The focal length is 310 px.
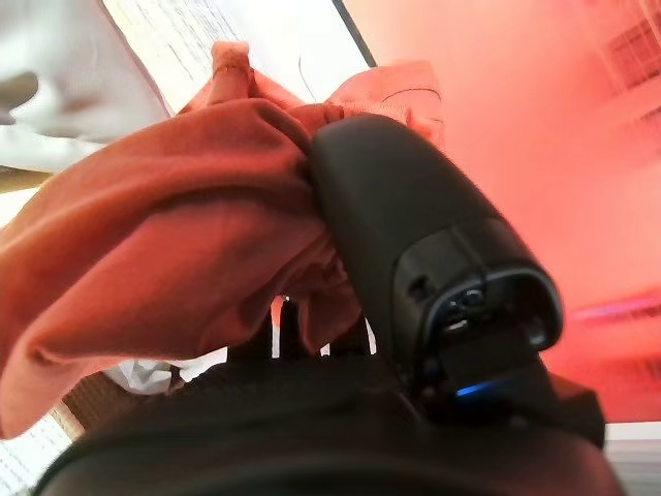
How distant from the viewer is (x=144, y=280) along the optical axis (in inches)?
3.35

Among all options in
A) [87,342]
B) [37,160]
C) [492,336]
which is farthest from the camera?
[37,160]

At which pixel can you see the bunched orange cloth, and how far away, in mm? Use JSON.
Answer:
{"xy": [177, 259], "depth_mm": 87}

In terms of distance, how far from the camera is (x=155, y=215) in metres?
0.089

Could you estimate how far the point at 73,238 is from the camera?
0.278 ft

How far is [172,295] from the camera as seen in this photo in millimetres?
86

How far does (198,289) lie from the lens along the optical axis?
88 mm

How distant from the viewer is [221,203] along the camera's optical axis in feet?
0.296

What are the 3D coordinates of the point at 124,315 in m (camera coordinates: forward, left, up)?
(0.083, 0.053, -0.019)

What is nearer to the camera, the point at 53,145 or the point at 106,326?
the point at 106,326

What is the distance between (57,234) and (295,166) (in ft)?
0.221

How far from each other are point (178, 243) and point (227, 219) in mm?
15

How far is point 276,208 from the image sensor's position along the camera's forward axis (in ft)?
0.307

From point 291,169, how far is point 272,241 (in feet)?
0.073

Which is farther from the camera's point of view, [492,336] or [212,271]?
[212,271]

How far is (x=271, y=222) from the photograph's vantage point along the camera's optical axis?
93 mm

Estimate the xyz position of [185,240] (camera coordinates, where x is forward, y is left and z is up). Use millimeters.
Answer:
(88, 39, 1)
